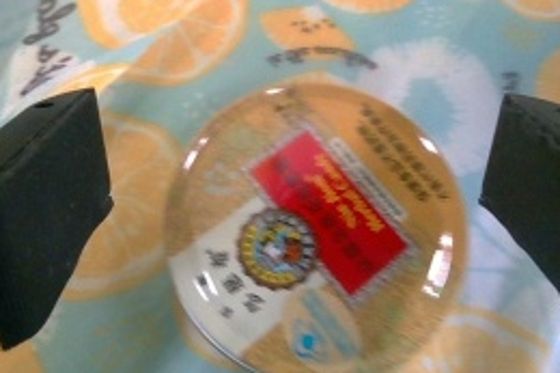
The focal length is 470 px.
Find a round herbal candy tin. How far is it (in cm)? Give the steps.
Location: (317, 240)
Endpoints: (166, 233), (466, 233)
Size in pixels = 466 - 166 = 300 px
Physical size ≈ 6.8 cm
Depth = focal length * physical size / size in pixels = 470 * 6.8 / 300 = 10.7 cm
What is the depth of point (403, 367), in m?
0.118
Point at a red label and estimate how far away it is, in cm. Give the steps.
Location: (306, 186)
Endpoints: (279, 151), (379, 270)
Size in pixels = sqrt((379 - 279)^2 + (270 - 151)^2) = 155 px
Physical size ≈ 3.6 cm
Depth = focal length * physical size / size in pixels = 470 * 3.6 / 155 = 10.9 cm
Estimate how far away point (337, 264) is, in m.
0.104
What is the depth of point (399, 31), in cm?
15.5
